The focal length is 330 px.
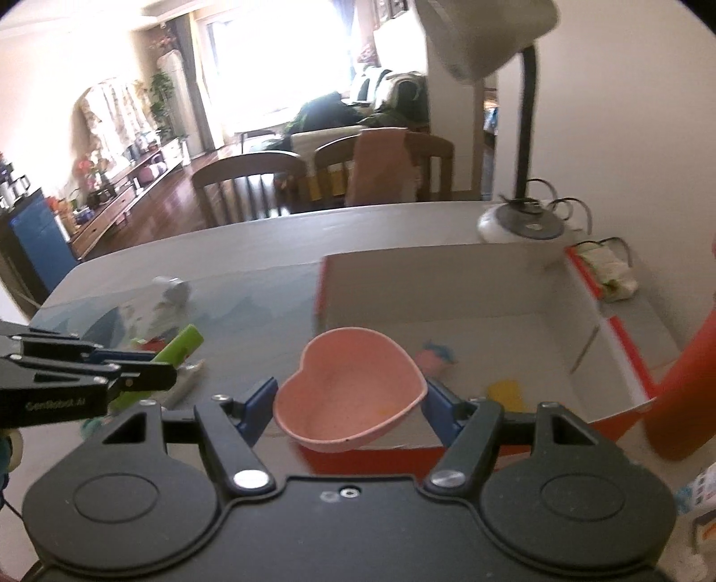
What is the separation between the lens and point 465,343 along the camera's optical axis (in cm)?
36.5

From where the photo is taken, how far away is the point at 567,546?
0.112 ft

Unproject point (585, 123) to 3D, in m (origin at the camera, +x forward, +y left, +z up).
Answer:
(0.488, -0.483, 0.379)

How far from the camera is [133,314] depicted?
0.484m

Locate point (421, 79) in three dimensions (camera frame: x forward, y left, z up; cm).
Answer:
(161.4, -40.9, 134.3)

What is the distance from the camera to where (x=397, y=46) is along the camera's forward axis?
2.163 m

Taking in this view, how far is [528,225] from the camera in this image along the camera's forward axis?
0.480 m

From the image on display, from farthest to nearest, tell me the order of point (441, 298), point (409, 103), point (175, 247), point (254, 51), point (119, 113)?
point (254, 51)
point (119, 113)
point (409, 103)
point (175, 247)
point (441, 298)

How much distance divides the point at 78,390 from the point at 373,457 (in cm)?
17.4

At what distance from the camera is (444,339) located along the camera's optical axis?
0.374m

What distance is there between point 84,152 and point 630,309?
3.944 meters

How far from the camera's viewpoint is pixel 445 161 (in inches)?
37.27

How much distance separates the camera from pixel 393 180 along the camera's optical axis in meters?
1.005

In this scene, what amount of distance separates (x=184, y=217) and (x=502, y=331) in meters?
3.123

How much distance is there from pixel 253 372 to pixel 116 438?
0.321 m

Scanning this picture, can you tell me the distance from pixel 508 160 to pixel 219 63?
179.35 inches

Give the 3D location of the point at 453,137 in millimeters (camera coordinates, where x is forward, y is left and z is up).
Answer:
(1838, -635, 1057)

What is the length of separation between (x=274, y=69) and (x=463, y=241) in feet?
15.022

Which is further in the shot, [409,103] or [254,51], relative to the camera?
[254,51]

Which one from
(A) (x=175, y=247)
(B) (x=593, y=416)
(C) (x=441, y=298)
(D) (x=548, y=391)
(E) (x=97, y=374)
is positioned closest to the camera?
(E) (x=97, y=374)

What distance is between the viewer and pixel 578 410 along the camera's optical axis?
277 mm

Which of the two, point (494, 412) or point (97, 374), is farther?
point (97, 374)

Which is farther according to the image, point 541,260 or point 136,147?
point 136,147
